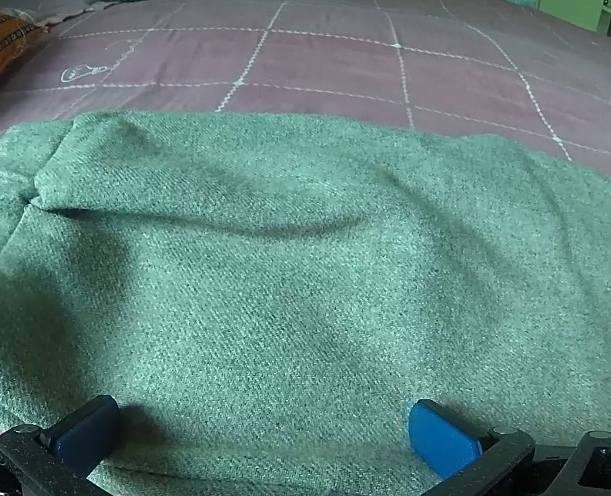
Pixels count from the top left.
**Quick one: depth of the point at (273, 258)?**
18.2 cm

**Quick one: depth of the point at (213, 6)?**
55.4 cm

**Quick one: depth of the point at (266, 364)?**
14.9 cm

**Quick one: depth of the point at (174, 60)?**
40.5 cm

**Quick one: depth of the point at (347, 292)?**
17.3 cm

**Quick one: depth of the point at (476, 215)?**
22.1 cm

